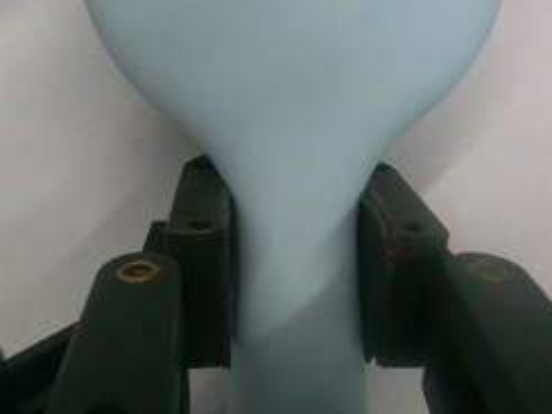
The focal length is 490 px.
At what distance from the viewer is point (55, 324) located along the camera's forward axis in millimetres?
102

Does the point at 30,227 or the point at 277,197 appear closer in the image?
the point at 277,197

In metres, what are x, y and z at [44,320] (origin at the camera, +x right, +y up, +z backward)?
(-0.050, -0.024, -0.102)

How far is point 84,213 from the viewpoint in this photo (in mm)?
105

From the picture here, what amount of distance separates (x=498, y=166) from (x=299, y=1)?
0.068m

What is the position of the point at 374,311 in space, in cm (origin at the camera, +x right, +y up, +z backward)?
(1.6, -1.7, -7.8)

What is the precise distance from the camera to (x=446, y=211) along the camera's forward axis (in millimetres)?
111

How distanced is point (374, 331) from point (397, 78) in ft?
0.128

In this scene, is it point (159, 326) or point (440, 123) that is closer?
point (159, 326)

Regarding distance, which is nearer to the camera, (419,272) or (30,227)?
(419,272)

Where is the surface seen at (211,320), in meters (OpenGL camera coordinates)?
(-0.010, -0.018, -0.076)

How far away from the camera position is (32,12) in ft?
0.357

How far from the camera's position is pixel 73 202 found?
4.15 inches

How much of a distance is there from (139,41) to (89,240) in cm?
5.1

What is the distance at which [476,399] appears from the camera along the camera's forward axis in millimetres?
59

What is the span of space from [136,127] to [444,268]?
71mm

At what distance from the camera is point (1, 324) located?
101 millimetres

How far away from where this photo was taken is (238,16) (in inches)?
2.67

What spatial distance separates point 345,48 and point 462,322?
41mm

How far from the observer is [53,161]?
0.347ft

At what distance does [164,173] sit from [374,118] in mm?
51
